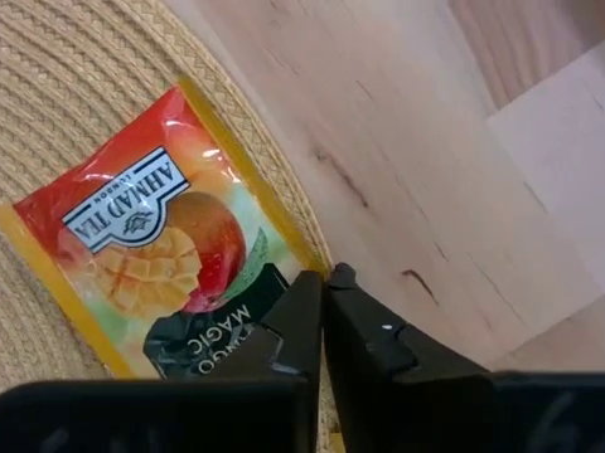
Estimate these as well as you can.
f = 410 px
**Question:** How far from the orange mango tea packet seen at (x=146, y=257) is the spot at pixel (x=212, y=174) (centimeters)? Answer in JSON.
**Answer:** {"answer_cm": 3}

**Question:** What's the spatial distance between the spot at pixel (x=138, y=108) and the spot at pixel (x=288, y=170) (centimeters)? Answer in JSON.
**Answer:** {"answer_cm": 4}

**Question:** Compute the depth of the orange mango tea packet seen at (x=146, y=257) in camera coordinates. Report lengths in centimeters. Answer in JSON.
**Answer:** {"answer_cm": 11}

